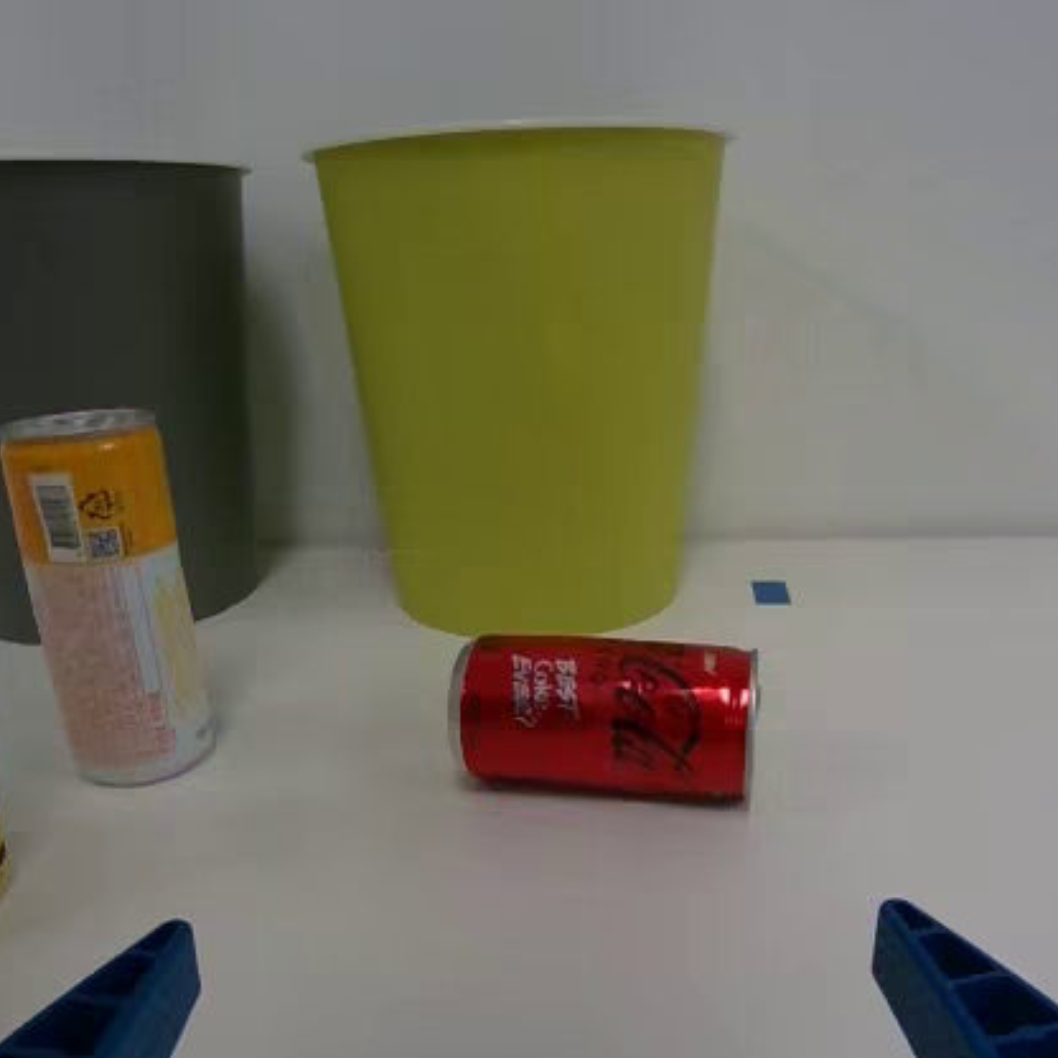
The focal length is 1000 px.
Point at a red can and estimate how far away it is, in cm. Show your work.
Location: (578, 713)
Edges: (452, 704), (754, 726)
Span in pixels = sqrt((754 - 452)^2 + (726 - 704)^2) = 303 px
Real span ≈ 10.4 cm
Depth = focal length * real span / span in pixels = 1000 * 10.4 / 303 = 34.3 cm
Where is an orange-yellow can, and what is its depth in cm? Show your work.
Location: (95, 515)
Edges: (74, 414), (140, 782)
Span in pixels = sqrt((140 - 74)^2 + (782 - 414)^2) = 374 px
Real span ≈ 13.7 cm
Depth = focal length * real span / span in pixels = 1000 * 13.7 / 374 = 36.6 cm
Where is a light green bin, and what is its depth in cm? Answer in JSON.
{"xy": [527, 357], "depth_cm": 44.3}
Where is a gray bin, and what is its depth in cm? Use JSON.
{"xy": [26, 288], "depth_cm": 45.8}
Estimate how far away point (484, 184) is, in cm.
40.5
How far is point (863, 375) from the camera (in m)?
0.617
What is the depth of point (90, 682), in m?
0.360
